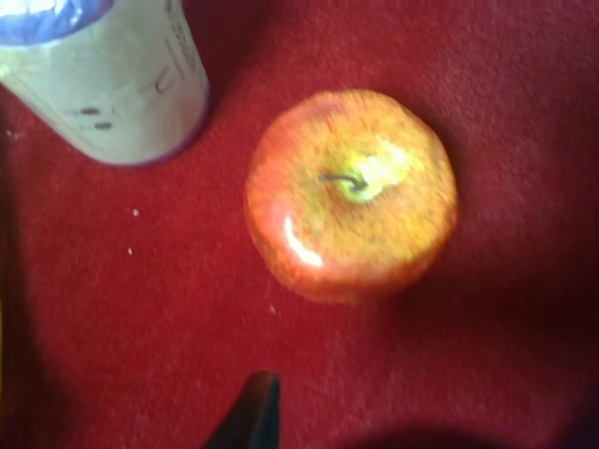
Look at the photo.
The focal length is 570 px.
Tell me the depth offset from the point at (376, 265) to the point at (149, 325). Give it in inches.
2.0
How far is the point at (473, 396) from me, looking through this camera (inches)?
8.4
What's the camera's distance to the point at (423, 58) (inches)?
9.7
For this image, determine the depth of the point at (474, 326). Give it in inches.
8.6
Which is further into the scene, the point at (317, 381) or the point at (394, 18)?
point at (394, 18)
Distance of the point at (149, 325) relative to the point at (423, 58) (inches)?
6.3
